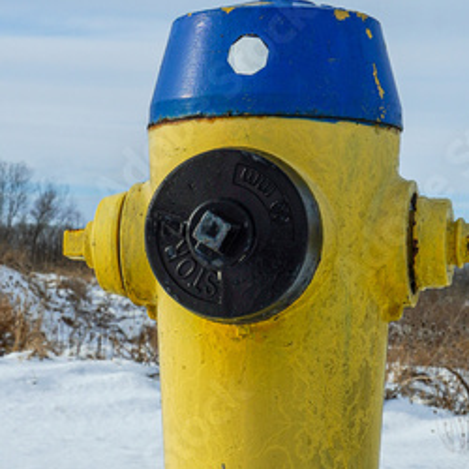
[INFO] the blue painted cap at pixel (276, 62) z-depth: 1.40 m.
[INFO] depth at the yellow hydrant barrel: 1.39 m.
